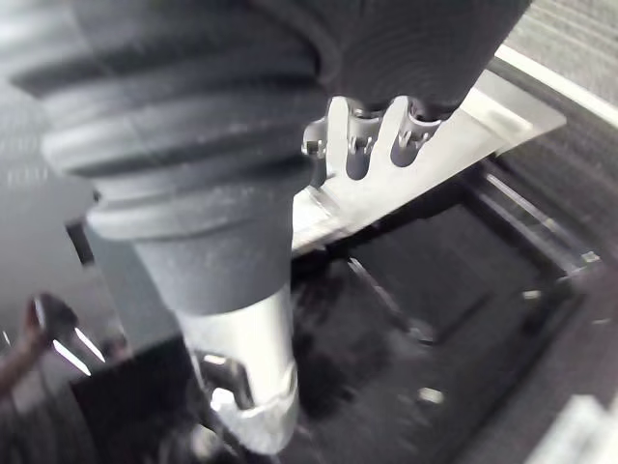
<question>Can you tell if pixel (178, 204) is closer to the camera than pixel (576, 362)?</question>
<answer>Yes</answer>
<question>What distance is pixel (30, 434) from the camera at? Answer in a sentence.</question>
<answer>From where the picture was taken, pixel (30, 434) is about 4.5 inches away.</answer>
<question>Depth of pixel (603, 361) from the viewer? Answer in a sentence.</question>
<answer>Pixel (603, 361) lies at roughly 5.0 inches from the camera.</answer>
